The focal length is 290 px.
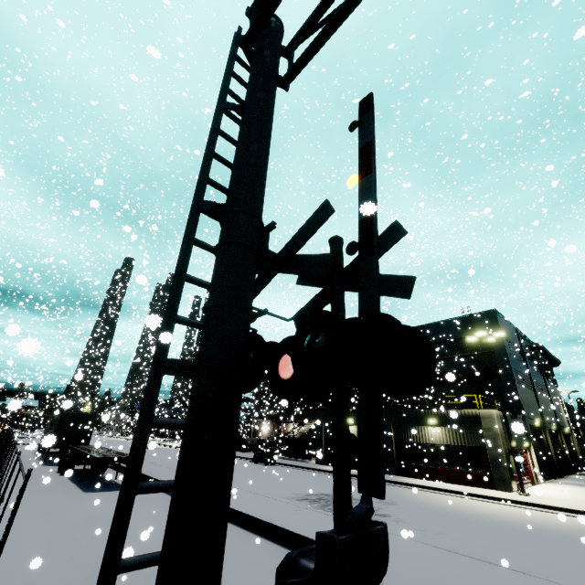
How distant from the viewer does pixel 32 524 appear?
911 cm

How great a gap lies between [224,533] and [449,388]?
33994mm

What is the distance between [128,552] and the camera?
331 centimetres

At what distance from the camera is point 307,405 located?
4403cm

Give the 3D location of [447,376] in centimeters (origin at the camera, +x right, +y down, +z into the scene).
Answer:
(294, 159, 555)

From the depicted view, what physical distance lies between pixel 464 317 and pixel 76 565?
34403 mm

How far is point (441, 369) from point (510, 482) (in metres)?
13.7

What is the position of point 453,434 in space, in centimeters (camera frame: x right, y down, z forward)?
(1207, 1064, 2189)

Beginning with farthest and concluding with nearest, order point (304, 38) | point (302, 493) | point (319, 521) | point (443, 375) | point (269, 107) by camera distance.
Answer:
point (443, 375) → point (302, 493) → point (319, 521) → point (304, 38) → point (269, 107)

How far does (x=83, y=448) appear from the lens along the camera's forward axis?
66.3 feet

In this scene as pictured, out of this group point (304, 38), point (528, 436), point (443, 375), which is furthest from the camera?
point (443, 375)

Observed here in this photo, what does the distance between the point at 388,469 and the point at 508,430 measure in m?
9.73

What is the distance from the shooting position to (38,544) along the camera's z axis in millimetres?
7625

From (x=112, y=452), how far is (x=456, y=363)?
31.1 m

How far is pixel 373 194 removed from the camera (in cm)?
377

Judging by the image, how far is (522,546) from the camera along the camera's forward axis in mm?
9586

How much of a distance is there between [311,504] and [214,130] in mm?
15889

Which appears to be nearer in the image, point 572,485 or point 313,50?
point 313,50

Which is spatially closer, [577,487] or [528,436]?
[577,487]

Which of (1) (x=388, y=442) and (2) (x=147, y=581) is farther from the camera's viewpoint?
(1) (x=388, y=442)

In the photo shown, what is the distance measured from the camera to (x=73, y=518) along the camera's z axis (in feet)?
34.2

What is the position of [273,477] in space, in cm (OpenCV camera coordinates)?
(-137, 1355, 2141)

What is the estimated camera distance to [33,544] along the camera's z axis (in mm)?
7586
